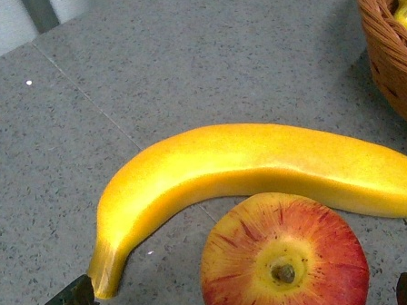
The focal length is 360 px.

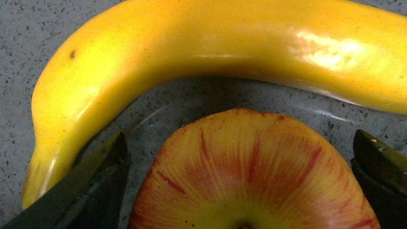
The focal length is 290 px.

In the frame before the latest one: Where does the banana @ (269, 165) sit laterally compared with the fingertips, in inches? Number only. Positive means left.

-0.9

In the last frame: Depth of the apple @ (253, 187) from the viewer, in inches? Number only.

2.7

